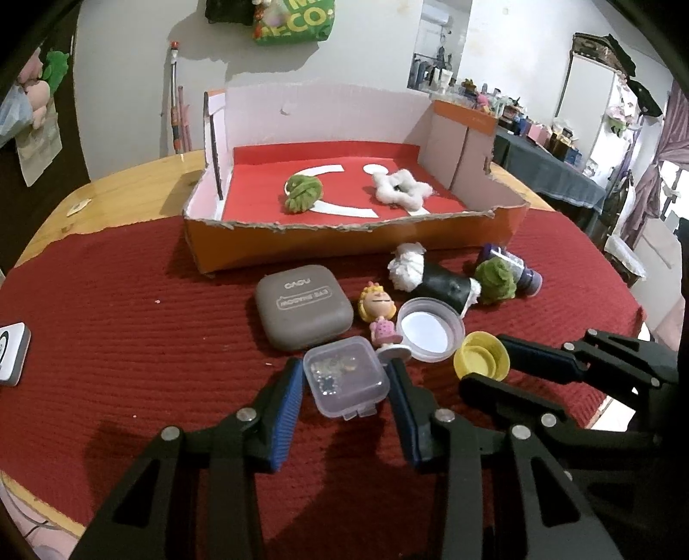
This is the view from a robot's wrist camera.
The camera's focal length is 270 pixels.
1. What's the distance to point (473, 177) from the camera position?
approximately 0.257 m
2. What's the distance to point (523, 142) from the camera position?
approximately 0.828 m
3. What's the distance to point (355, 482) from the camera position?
approximately 0.096 m
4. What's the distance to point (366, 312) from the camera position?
approximately 0.148 m
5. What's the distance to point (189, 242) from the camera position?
approximately 0.142 m
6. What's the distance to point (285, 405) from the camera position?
approximately 0.085 m
